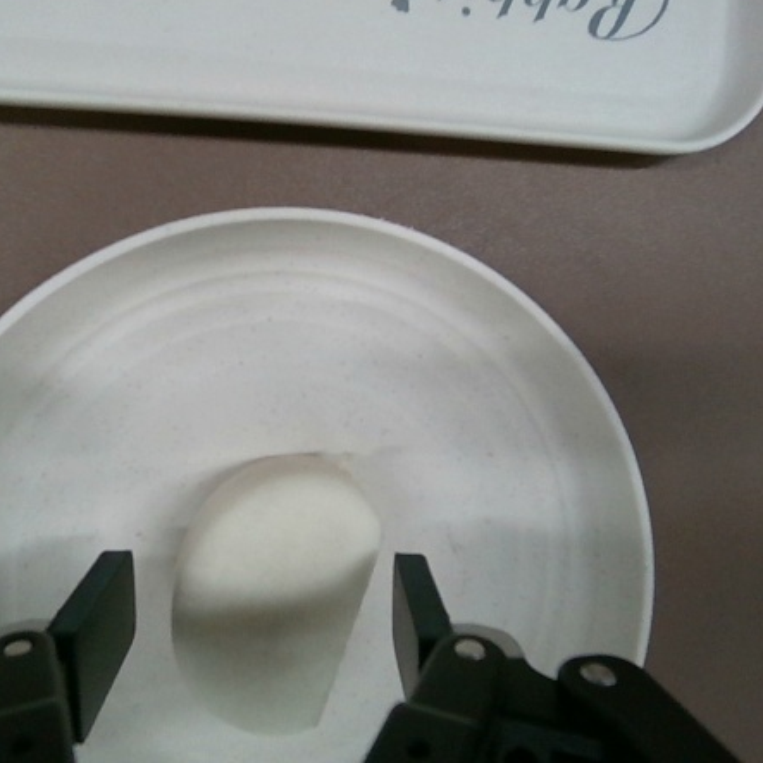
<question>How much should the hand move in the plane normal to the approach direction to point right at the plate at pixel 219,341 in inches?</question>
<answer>left by 0.5 inches, up by 2.6 inches</answer>
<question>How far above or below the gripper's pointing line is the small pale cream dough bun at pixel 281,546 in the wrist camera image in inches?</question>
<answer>up by 0.7 inches</answer>
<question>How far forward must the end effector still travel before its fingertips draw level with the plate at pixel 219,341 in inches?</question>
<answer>0.7 inches</answer>
